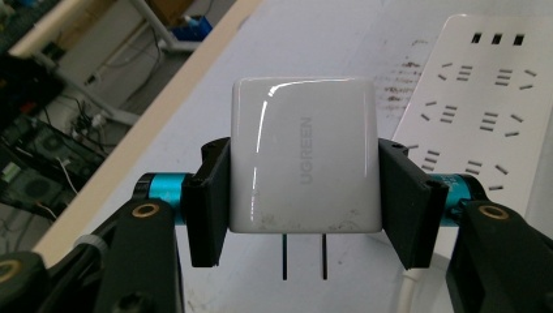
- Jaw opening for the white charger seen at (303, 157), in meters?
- 0.043 m.
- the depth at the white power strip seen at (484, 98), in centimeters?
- 20.5 cm.
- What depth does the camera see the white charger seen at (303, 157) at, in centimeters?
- 8.1 cm.
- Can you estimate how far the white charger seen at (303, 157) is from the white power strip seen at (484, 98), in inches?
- 7.6 in.
